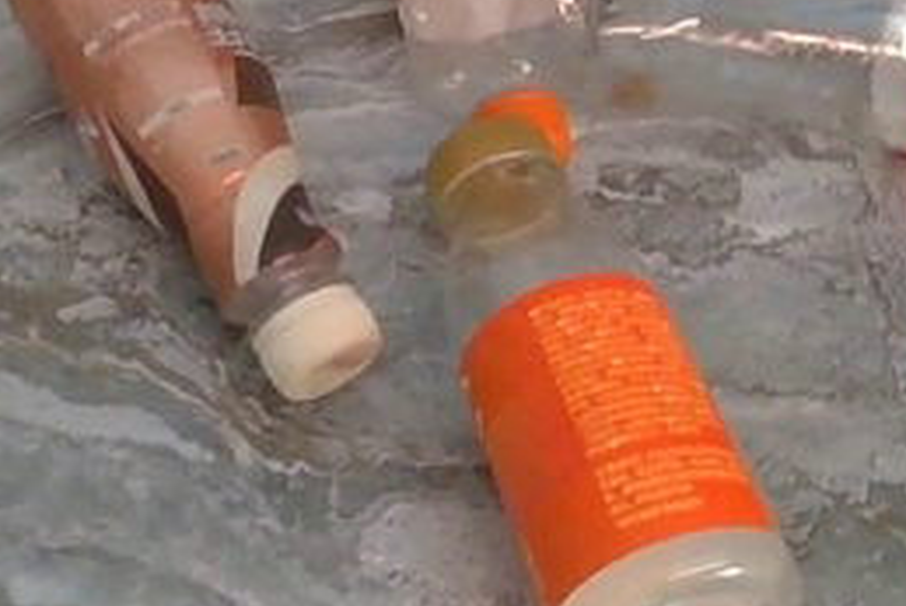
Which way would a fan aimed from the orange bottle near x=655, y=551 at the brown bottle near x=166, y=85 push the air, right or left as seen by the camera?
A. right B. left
B
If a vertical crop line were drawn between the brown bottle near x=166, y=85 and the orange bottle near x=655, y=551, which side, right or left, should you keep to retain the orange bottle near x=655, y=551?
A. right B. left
A
